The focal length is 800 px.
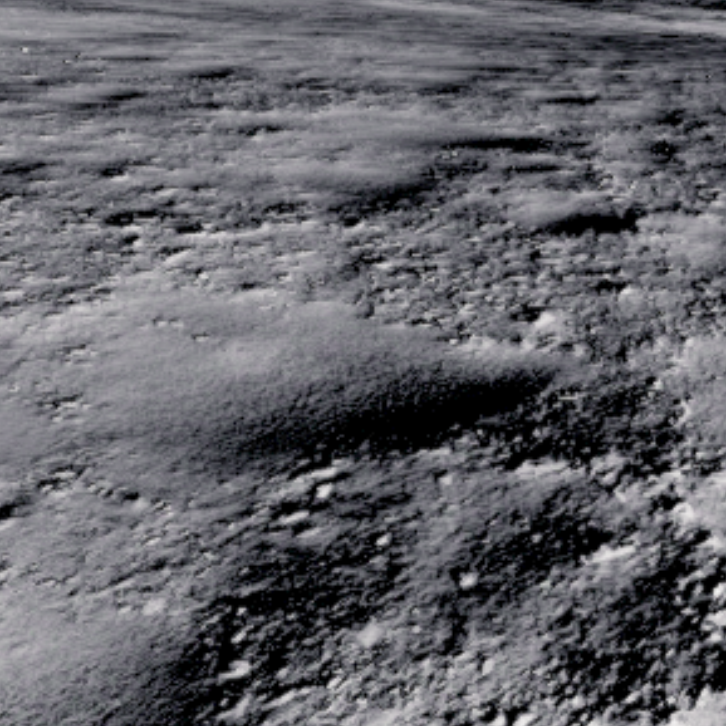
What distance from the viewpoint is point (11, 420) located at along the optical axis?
2535 mm

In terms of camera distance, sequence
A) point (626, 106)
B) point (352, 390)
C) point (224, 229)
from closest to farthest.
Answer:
point (352, 390)
point (224, 229)
point (626, 106)

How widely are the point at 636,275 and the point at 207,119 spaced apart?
3.75 meters

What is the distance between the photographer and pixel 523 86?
881 cm

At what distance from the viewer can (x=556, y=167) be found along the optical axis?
5.66 metres

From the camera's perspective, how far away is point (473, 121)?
22.8 feet

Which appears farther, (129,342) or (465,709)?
(129,342)

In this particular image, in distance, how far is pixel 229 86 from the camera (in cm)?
776

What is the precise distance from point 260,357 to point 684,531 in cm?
157

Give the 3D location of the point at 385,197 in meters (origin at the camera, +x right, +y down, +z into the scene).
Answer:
(0.17, -0.88, 4.81)

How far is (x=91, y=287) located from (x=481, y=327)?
4.96ft

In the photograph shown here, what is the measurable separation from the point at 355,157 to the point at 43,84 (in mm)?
3022

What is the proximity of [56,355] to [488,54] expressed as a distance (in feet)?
31.1

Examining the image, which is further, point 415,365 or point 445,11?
point 445,11

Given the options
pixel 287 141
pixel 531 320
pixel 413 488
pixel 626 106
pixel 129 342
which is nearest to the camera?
pixel 413 488

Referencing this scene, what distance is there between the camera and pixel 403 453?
236cm

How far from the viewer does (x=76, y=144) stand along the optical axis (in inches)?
220

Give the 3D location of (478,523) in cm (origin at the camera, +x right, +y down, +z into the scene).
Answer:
(30, 42, 204)

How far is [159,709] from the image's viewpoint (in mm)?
1534

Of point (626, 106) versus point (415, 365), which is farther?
point (626, 106)

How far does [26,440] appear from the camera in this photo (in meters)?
2.43

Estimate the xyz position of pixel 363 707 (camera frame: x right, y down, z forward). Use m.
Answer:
(0.00, 0.67, 1.51)

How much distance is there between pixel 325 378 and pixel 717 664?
63.7 inches
